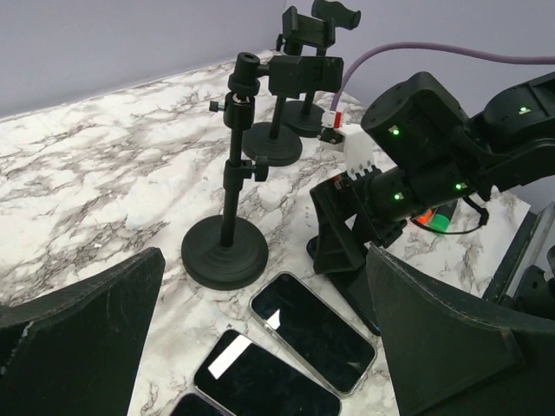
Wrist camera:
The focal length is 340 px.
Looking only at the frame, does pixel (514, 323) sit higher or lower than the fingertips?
In the frame, pixel (514, 323) appears lower than the fingertips.
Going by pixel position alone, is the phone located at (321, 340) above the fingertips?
No.
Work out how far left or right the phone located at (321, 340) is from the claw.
For the phone located at (321, 340): 54 millimetres right.
